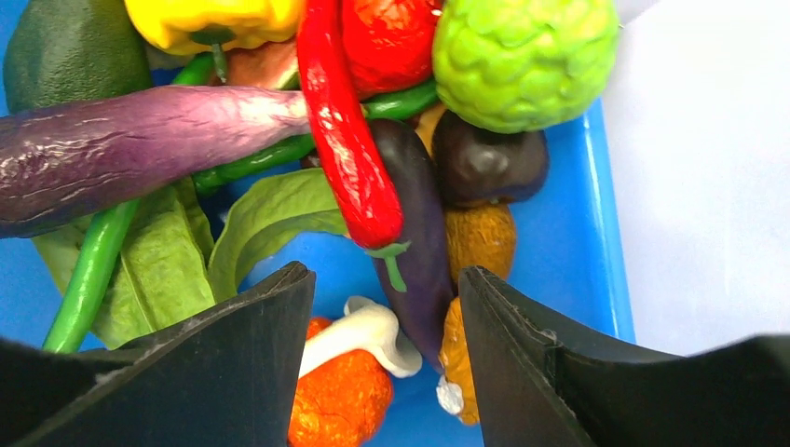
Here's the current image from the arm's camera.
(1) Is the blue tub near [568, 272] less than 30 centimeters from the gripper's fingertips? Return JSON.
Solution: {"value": true}
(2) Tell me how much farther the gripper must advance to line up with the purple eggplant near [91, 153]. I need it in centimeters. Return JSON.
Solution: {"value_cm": 3.1}
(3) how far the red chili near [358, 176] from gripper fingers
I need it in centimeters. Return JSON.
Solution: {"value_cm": 4.2}
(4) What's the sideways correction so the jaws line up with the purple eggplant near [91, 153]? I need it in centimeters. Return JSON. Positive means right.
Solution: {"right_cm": -10.8}
